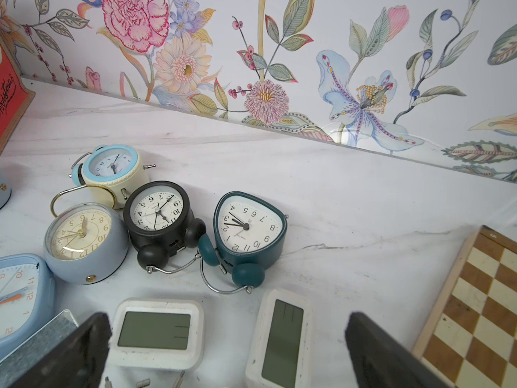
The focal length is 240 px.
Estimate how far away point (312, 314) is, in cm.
23.9
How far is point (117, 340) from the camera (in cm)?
22.6
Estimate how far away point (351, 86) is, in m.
0.427
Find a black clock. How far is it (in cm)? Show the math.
Location: (163, 226)
Opposite edges: (138, 188), (177, 252)
Apparent size = sqrt((177 - 138)^2 + (252 - 188)^2) = 75 px
Physical size: about 9.2 cm
Distance from the camera = focal length * physical size / apparent size = 240 * 9.2 / 75 = 29.4 cm
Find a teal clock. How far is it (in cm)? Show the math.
Location: (250, 226)
Opposite edges: (214, 232), (272, 263)
Apparent size = sqrt((272 - 214)^2 + (263 - 232)^2) = 66 px
Physical size: about 7.5 cm
Distance from the camera = focal length * physical size / apparent size = 240 * 7.5 / 66 = 27.3 cm
